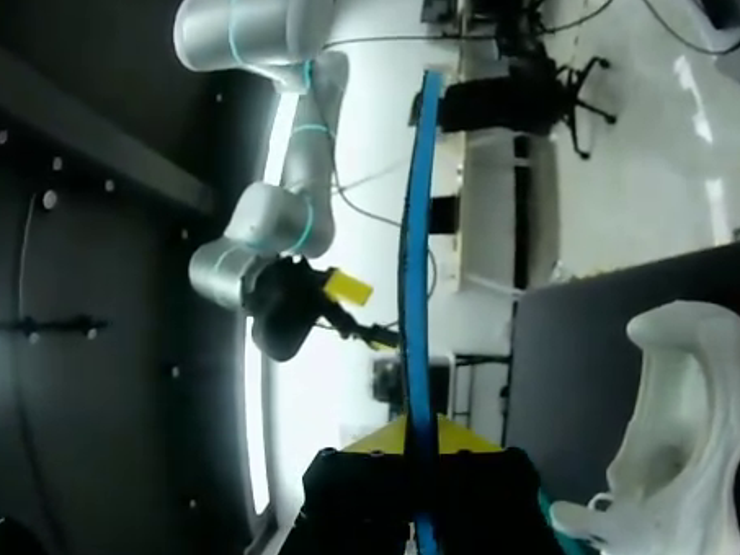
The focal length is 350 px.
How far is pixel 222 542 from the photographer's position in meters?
2.888

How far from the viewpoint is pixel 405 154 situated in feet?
10.735

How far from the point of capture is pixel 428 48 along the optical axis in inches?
131.58

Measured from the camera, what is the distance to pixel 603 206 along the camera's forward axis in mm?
1582

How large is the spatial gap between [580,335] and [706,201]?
976mm

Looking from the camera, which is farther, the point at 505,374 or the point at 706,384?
the point at 505,374

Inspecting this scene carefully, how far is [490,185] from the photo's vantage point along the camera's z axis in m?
3.136

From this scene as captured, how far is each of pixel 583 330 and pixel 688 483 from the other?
368 mm

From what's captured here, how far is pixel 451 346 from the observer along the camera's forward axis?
10.088ft

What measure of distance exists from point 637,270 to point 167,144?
3.374m

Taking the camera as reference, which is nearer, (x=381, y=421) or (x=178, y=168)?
(x=178, y=168)

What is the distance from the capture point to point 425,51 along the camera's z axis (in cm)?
334.6

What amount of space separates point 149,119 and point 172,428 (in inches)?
108.15

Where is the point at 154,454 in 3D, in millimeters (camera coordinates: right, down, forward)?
(-2025, 1537, 2371)

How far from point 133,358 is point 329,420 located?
1940 millimetres

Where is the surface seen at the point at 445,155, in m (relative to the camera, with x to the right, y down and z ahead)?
(0.718, -1.217, 3.227)

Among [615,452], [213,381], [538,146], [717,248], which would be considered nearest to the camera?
[717,248]

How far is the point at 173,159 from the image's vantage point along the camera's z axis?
106.87 inches

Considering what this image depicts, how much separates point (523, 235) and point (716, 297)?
10.274ft

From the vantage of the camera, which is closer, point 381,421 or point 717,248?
point 717,248

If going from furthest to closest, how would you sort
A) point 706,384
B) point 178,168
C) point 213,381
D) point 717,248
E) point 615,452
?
point 213,381 → point 178,168 → point 615,452 → point 717,248 → point 706,384

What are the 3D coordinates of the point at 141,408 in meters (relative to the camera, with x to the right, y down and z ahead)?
(-2.016, 1.078, 2.335)

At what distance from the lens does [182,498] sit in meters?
2.580
